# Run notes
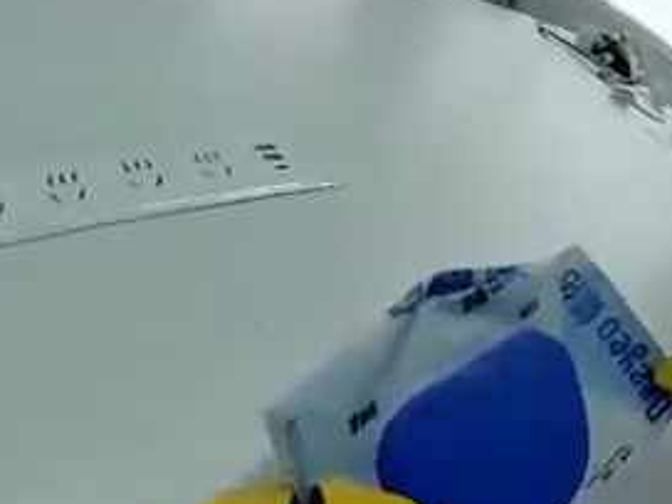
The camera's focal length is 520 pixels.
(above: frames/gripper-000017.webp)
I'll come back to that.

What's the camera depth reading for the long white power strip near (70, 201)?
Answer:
Roughly 22.6 cm from the viewpoint.
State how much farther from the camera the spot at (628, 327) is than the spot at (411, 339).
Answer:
Roughly 4.7 cm.
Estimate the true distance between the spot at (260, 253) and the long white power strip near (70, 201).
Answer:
Around 9.7 cm.
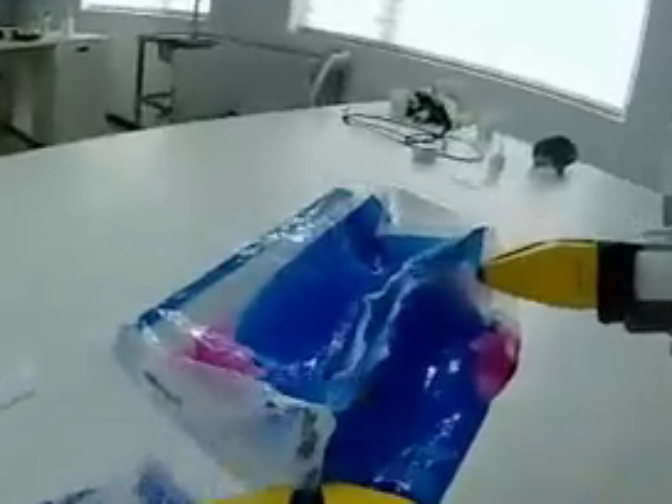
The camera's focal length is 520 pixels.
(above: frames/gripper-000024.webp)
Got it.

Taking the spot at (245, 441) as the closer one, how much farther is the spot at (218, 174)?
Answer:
About 73.5 cm further away.
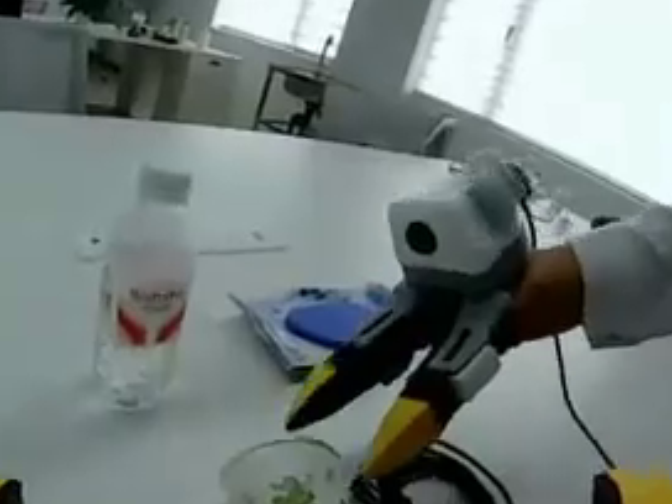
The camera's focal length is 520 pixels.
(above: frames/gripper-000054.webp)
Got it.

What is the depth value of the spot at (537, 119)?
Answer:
The camera is 253.9 cm from the spot at (537, 119).
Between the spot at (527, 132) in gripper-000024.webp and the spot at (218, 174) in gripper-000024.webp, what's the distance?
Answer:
It comes to 159.4 cm.
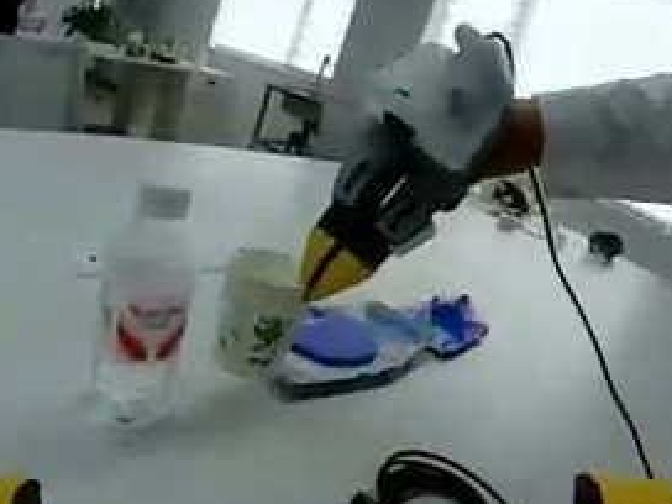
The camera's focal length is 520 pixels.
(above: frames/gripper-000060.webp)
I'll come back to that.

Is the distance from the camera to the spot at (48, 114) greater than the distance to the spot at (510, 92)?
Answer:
Yes
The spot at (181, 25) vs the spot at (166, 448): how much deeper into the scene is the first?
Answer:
The gap is 448.5 cm.
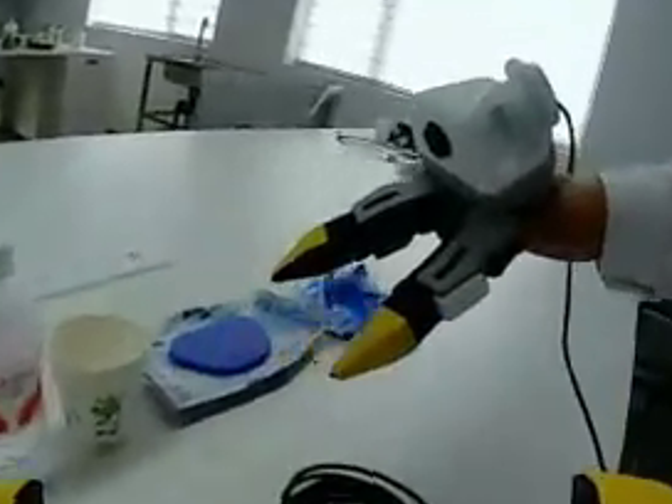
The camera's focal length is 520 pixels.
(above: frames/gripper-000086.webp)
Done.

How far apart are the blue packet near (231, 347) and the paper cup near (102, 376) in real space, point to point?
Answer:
About 18.4 cm apart.
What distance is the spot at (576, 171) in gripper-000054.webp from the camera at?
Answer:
It's roughly 236.7 cm from the lens.
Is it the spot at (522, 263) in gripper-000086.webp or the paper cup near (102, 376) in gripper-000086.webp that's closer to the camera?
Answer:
That's the paper cup near (102, 376) in gripper-000086.webp.
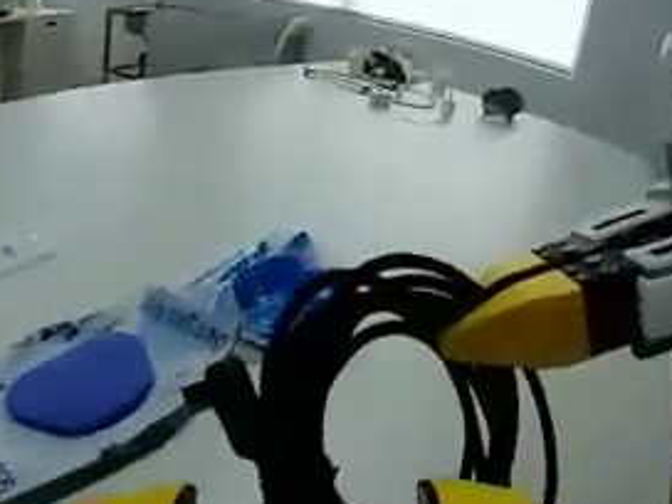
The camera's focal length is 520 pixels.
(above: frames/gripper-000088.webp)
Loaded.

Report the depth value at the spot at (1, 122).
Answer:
I'd say 76.5 cm.
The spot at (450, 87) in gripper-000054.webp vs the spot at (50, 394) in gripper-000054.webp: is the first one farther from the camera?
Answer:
Yes
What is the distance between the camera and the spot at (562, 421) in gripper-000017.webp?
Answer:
It's roughly 17.6 cm from the lens.
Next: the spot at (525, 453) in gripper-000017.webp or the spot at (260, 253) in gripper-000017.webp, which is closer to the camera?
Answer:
The spot at (525, 453) in gripper-000017.webp is closest.
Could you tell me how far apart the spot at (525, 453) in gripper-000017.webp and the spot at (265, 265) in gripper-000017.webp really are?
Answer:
roughly 14.3 cm
